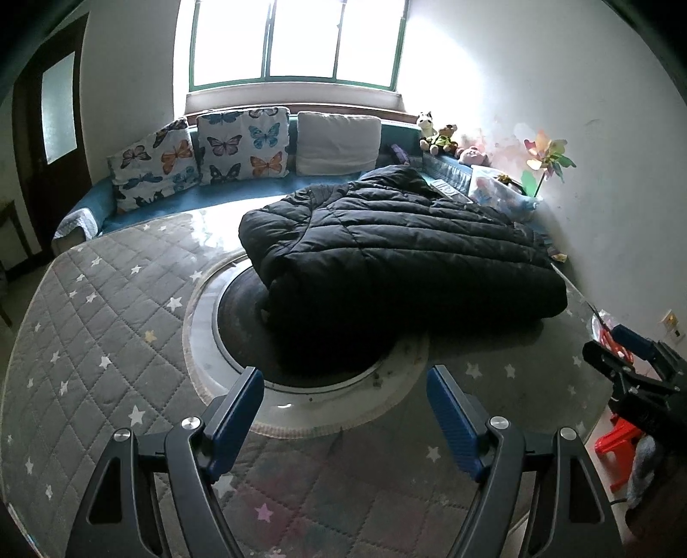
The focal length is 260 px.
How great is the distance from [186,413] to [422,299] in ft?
1.143

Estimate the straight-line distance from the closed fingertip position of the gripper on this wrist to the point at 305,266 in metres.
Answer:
0.201

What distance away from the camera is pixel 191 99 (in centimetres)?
173.9

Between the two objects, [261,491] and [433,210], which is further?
[433,210]

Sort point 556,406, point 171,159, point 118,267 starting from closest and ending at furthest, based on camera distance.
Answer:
1. point 556,406
2. point 118,267
3. point 171,159

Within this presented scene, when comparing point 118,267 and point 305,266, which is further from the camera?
point 118,267

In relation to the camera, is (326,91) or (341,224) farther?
(326,91)

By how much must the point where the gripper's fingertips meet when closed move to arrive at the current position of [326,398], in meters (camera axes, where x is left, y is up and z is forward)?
(0.021, -0.094, 0.186)

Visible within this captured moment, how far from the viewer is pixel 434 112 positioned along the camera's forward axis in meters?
2.314

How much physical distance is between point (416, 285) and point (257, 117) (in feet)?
6.097

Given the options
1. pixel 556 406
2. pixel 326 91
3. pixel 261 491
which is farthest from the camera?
pixel 326 91

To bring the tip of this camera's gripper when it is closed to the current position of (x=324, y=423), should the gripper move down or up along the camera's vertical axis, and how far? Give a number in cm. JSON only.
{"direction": "down", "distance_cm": 11.8}

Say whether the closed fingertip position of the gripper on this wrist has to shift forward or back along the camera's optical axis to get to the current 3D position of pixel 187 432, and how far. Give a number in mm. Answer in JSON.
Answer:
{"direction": "back", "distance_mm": 66}

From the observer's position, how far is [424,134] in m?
2.341

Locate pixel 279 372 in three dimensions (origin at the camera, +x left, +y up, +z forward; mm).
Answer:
(85, -102, 336)

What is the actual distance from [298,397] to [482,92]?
8.878ft

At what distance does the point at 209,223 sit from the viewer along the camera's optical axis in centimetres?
56.4

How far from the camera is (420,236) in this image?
37.5cm

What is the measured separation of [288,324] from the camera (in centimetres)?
33.3

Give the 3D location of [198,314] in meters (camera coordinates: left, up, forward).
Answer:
(0.238, -0.031, 0.387)

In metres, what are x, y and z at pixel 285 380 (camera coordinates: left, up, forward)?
(0.076, -0.110, 0.329)

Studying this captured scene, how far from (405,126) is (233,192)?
5.918ft

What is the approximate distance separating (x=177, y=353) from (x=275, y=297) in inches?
7.21

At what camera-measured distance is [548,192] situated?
143.6cm

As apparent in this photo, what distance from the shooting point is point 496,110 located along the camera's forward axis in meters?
1.602

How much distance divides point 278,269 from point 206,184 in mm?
1740

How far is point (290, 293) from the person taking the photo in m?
0.309
